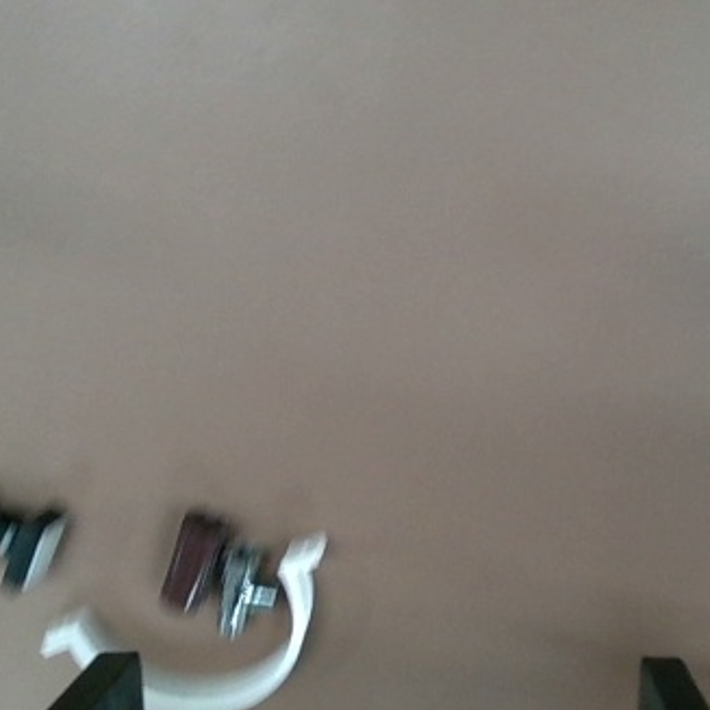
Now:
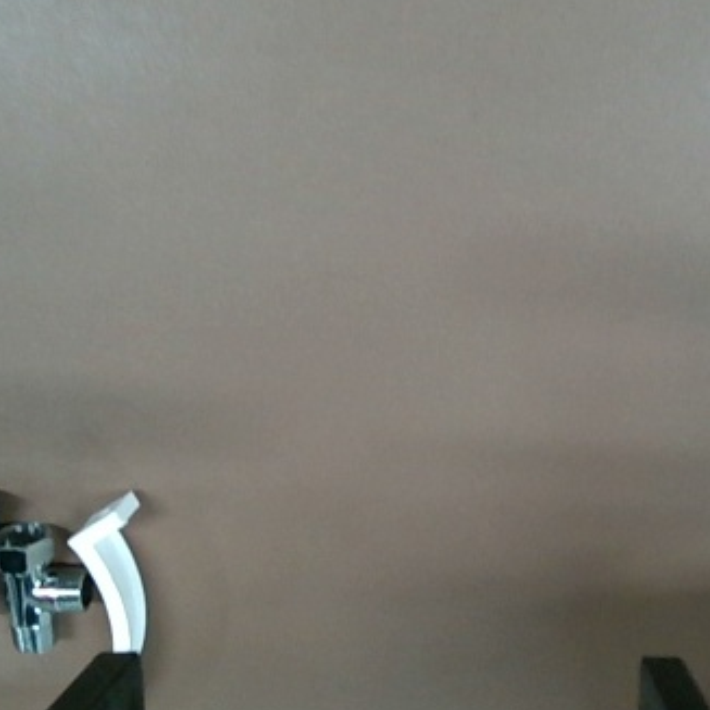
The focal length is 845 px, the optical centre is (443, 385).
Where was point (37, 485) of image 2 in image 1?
[257, 518]
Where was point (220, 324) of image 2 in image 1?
[409, 435]
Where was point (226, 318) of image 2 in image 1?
[414, 431]
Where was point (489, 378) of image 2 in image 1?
[585, 501]
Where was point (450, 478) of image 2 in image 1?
[543, 562]
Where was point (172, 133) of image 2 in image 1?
[407, 307]
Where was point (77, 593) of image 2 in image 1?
[272, 598]
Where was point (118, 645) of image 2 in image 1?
[294, 638]
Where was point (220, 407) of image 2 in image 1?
[396, 488]
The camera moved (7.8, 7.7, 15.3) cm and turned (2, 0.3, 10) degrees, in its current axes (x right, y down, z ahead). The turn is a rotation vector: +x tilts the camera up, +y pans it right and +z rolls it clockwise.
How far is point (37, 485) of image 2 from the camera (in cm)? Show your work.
Match in image 1: (257, 518)
Lens distortion: small
Corrected for the turn = (257, 518) rotated by (-2, -0.3, -10) degrees = (280, 579)
Shift in x = 280 - 37 = 243 px
Pixels from centre = 280 - 443 = -163 px
Depth = (focal length · move right - pixels from centre · move ahead) / shift = (845 · 7.8 - (-163) · 15.3) / 243 = (6591 - (-2493.9)) / 243 = 9084.9 / 243 = 37.4 cm
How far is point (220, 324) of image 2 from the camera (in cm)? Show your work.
Match in image 1: (409, 435)
Lens distortion: small
Corrected for the turn = (409, 435) rotated by (-2, -0.3, -10) degrees = (416, 470)
Shift in x = 416 - 220 = 196 px
Pixels from centre = 416 - 443 = -27 px
Depth = (focal length · move right - pixels from centre · move ahead) / shift = (845 · 7.8 - (-27) · 15.3) / 196 = (6591 - (-413.1)) / 196 = 7004.1 / 196 = 35.7 cm
